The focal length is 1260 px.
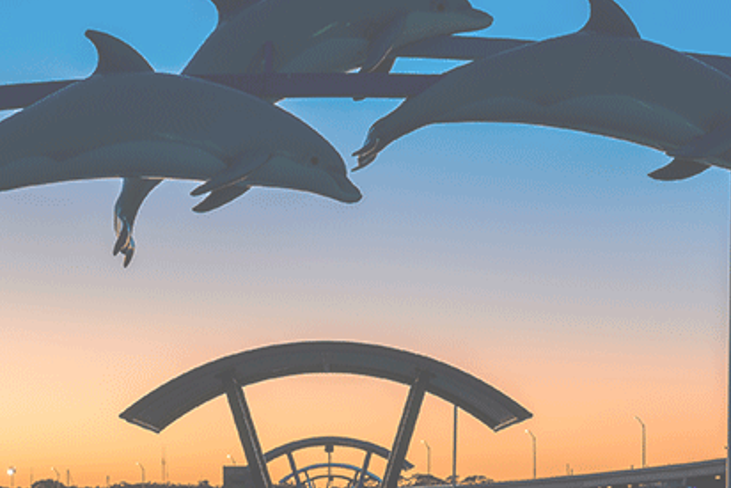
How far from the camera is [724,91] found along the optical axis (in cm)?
563

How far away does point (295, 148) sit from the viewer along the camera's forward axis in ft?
17.5

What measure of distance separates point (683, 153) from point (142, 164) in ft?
7.71

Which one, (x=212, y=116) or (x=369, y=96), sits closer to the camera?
(x=212, y=116)

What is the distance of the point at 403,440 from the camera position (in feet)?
56.4

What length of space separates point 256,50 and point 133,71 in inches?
27.3

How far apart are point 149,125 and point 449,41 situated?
86.6 inches

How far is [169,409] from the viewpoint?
1727 centimetres

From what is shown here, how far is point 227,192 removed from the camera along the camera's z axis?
5.67 meters

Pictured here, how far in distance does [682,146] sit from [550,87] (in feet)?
2.22

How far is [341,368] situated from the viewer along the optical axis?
1749 centimetres

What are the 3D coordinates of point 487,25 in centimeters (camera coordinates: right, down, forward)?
(63, -114, 663)

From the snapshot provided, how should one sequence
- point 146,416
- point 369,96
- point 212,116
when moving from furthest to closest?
point 146,416 → point 369,96 → point 212,116

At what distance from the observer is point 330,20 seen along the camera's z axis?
620 cm

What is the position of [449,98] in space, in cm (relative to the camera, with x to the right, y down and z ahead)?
(36, -62, 545)

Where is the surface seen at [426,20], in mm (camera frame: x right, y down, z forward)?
(306, -1122, 6379)

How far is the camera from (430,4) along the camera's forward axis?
627 centimetres

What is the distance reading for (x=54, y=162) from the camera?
5.41 metres

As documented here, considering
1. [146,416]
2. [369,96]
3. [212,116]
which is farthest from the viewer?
[146,416]

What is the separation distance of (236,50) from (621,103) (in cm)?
197

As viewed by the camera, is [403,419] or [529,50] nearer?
[529,50]

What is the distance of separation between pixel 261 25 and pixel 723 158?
7.48 feet

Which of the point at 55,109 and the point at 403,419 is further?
the point at 403,419
